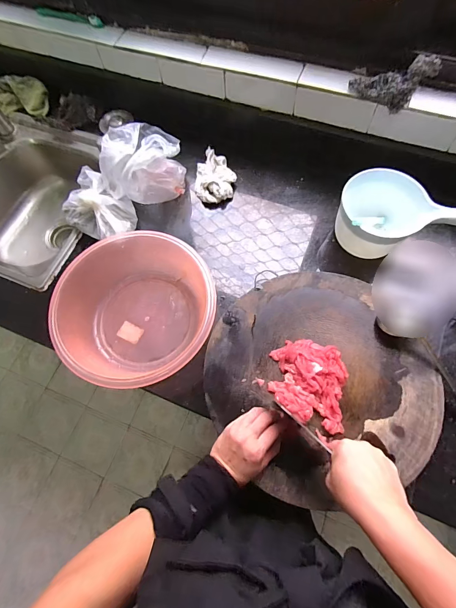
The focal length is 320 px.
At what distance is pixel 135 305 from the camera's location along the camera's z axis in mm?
623

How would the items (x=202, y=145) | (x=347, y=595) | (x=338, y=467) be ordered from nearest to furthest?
(x=347, y=595), (x=338, y=467), (x=202, y=145)

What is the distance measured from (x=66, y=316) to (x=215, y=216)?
14.28 inches

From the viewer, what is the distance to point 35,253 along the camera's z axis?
35.80 inches

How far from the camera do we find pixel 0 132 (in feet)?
2.702

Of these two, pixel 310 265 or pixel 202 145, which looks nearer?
pixel 310 265

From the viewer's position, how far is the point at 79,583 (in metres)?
0.282

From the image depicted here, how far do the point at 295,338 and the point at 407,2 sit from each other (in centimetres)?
55.5

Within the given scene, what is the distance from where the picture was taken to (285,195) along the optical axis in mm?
706

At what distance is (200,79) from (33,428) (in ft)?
4.659

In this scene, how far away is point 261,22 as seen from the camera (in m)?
0.598

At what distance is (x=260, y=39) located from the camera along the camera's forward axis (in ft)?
2.034

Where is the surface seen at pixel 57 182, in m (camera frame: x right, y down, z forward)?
(-0.507, -0.361, 0.953)

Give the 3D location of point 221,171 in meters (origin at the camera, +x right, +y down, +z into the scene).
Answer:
(-0.016, -0.292, 0.706)

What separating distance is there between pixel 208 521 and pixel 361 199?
1.967 ft

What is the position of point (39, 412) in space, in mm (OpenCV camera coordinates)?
(-811, 465, 1365)

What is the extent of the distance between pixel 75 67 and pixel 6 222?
44.1 cm

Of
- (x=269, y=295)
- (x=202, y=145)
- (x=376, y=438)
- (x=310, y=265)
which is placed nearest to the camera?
(x=376, y=438)

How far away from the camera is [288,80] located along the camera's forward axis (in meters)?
0.618

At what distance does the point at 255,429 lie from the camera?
1.428ft

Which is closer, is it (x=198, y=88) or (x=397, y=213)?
(x=397, y=213)

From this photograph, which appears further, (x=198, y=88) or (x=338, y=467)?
(x=198, y=88)

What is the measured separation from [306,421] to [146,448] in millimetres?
992
